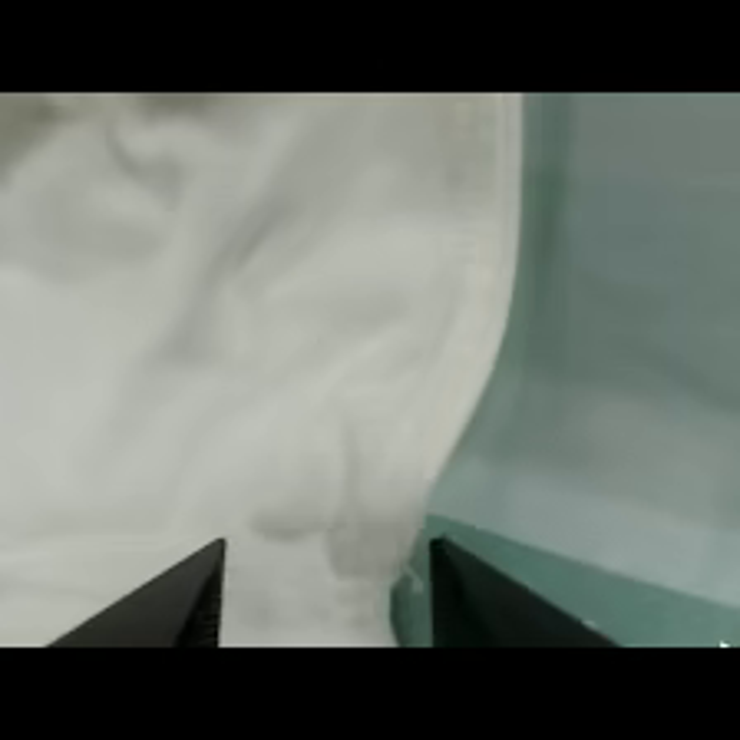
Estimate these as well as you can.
Q: please estimate depth for the spot at pixel (x=37, y=275)
[millimetres] Roughly is fine.
A: 214
Q: Estimate the distance from the camera to the spot at pixel (x=626, y=559). [millimetres] Roughly is fine.
A: 163
Q: Distance of the spot at pixel (x=222, y=315) from the lens, in millimetres? Roughly is fine.
A: 189
Q: At what distance from the camera does the spot at pixel (x=130, y=434) appear, in millimetres? Roughly is fine.
A: 220
Q: Distance between the spot at pixel (x=130, y=434) and the spot at pixel (x=123, y=546) please
[millimetres] Roughly is fine.
A: 43
